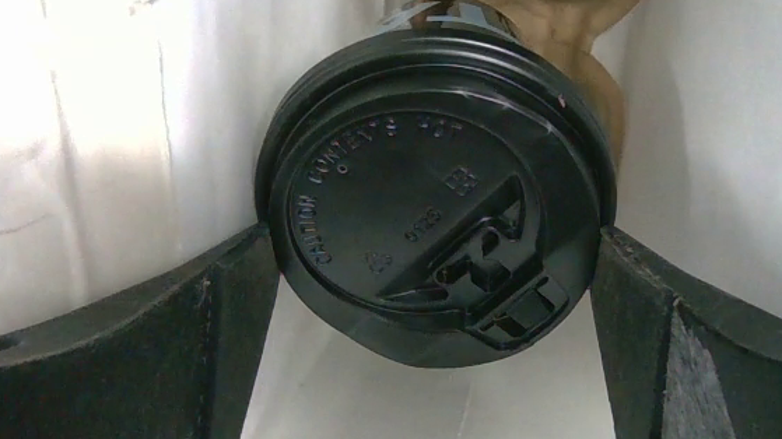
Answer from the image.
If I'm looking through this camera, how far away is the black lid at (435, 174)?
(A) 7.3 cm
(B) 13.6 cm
B
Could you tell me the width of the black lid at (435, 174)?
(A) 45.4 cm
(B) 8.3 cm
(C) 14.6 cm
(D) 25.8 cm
B
